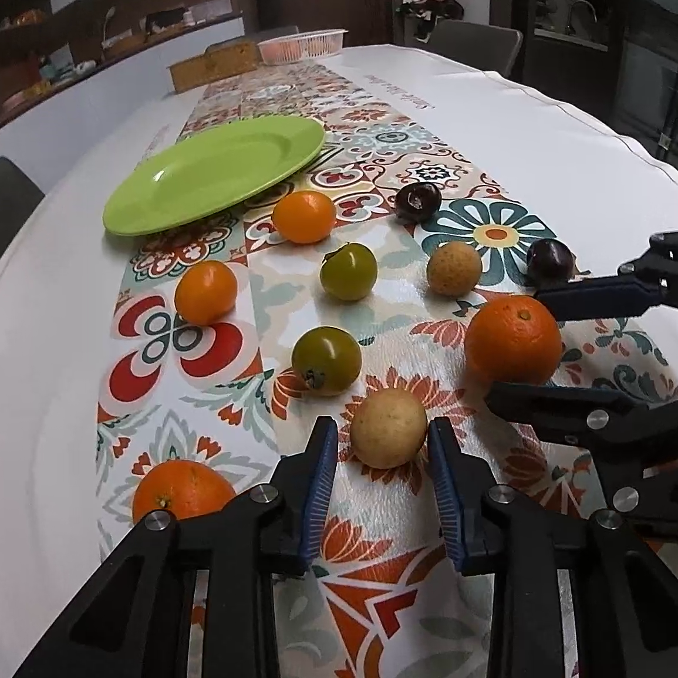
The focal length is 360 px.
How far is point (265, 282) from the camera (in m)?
0.193
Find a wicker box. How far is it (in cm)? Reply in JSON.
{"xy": [234, 58], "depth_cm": 71.7}
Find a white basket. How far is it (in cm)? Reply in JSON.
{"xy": [293, 48], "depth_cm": 72.5}
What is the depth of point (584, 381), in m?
0.145
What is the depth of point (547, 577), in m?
0.050
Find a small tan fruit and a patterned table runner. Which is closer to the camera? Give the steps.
Small tan fruit: pixel (452, 271), depth ≈ 16.6 cm
Patterned table runner: pixel (381, 620), depth ≈ 9.3 cm
Comparison: 9.3 < 16.6
Closer to the camera: patterned table runner
